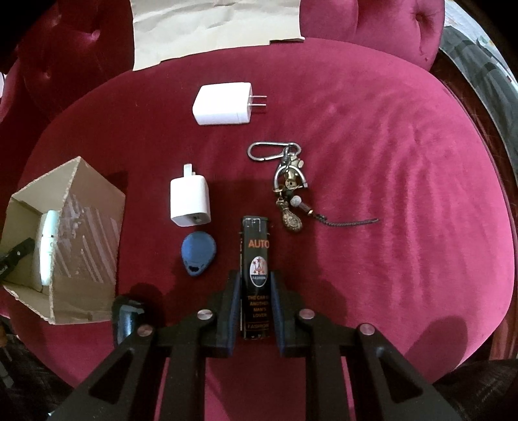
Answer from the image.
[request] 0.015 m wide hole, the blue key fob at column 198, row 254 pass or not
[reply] No.
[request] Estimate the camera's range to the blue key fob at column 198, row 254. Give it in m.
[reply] 0.139 m.
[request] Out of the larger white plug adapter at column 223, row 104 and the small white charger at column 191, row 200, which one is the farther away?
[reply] The larger white plug adapter.
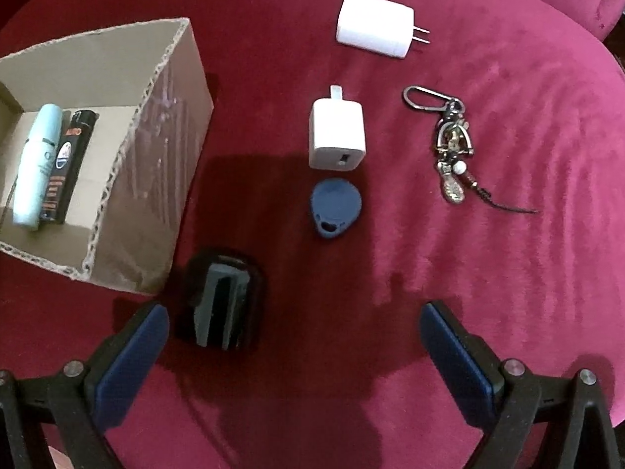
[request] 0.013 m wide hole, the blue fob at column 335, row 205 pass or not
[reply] No.
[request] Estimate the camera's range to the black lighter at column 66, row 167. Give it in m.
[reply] 0.148 m.
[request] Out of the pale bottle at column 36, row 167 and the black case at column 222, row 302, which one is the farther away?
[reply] The pale bottle.
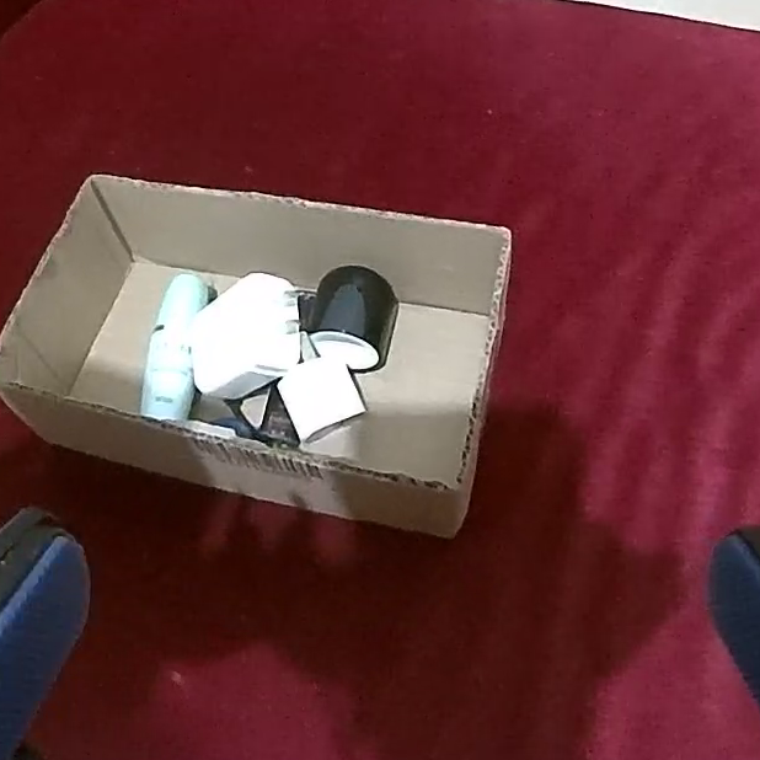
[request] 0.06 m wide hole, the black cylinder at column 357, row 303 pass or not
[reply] Yes.
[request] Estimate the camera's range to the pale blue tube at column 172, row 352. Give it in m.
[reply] 0.344 m.
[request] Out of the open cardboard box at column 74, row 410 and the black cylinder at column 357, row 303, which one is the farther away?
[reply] The black cylinder.
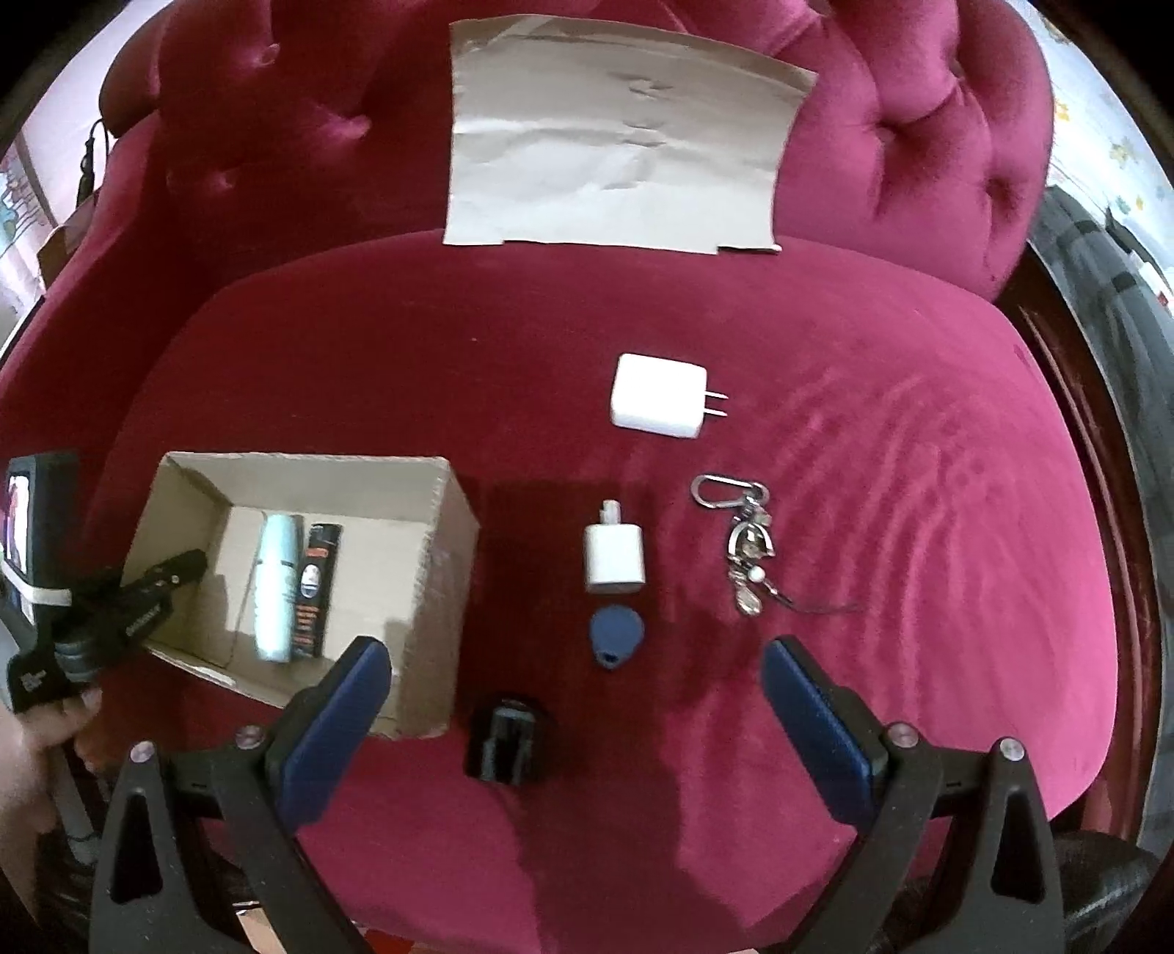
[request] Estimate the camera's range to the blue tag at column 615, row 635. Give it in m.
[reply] 0.221 m.
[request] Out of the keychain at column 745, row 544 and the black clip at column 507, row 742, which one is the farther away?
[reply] The keychain.
